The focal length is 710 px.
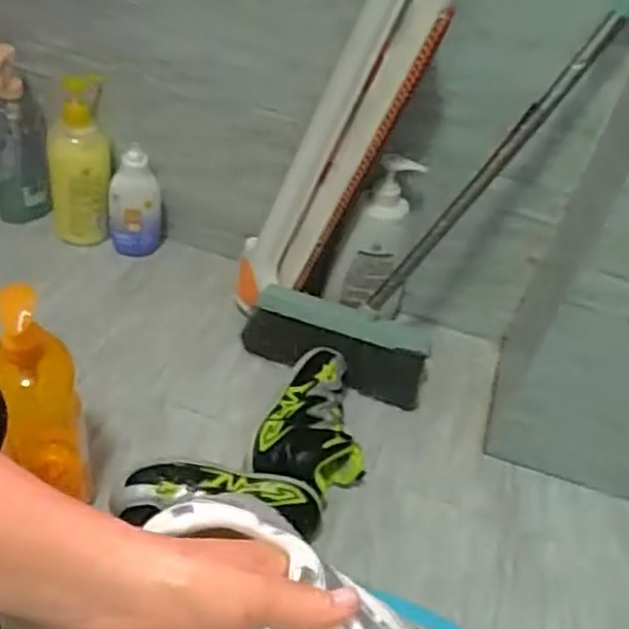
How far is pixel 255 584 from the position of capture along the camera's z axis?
0.34 m

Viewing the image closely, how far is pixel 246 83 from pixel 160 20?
5.26 inches

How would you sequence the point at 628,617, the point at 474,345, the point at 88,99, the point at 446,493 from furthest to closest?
the point at 474,345 > the point at 88,99 > the point at 446,493 > the point at 628,617

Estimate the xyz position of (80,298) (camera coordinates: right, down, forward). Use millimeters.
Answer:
(-335, -23, 1001)

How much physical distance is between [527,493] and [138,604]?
64.5 cm

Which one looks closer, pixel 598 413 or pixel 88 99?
pixel 598 413

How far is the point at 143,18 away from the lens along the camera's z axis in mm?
897

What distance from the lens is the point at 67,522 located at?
1.057 ft

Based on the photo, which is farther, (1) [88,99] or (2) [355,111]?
(1) [88,99]

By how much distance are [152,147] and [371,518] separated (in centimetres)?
58.3

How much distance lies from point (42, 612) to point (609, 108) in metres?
0.75

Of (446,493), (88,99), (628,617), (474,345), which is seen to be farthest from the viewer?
(474,345)

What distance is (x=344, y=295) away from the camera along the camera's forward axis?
0.99 metres

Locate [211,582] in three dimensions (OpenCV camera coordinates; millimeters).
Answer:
(-48, 123, 328)

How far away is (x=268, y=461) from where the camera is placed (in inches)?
30.27

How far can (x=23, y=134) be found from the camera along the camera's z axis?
1004 mm

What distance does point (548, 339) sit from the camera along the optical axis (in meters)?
0.77

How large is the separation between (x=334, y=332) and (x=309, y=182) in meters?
0.20

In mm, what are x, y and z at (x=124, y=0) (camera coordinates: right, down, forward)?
(-246, -406, 896)

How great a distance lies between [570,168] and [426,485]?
41.9 cm

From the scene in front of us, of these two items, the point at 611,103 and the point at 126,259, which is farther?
the point at 126,259

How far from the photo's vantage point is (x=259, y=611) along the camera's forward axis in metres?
0.34

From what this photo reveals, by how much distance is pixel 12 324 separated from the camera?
1.838ft
